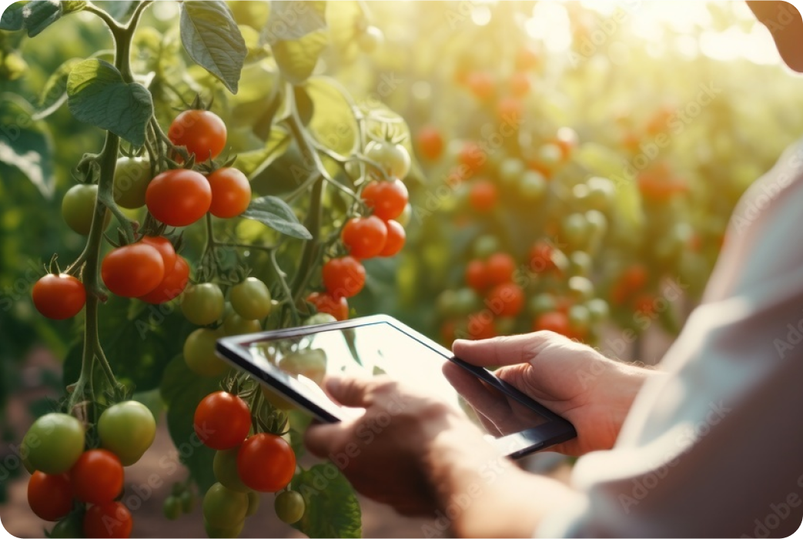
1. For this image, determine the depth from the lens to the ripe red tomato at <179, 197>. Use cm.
The depth is 77.2 cm.
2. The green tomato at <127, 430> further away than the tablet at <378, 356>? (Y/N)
N
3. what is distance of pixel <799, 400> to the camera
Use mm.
I'd estimate 658 mm.
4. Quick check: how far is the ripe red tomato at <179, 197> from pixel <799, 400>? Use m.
~0.387 m
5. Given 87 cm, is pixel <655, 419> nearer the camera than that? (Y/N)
Y
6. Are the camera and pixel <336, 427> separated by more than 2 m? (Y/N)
N
